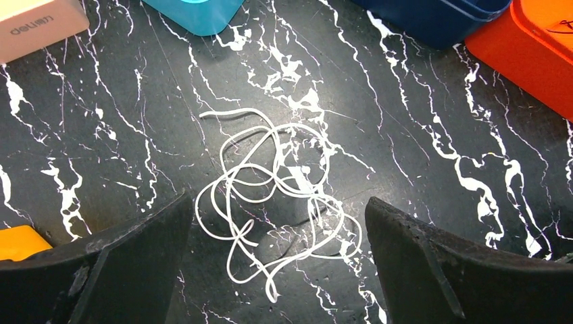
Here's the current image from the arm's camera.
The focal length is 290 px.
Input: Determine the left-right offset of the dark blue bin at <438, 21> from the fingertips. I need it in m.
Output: I'd say 0.136 m right.
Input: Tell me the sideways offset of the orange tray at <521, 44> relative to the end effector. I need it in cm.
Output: 20.4 cm right, roughly.
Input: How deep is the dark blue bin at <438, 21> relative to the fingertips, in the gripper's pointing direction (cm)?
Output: 16.8 cm forward.
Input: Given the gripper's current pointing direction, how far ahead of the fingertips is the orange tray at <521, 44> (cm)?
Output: 15.1 cm forward.
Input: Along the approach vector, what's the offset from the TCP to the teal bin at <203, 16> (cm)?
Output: Roughly 15.3 cm ahead of the tips.
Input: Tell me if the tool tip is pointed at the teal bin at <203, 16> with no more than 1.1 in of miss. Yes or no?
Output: no
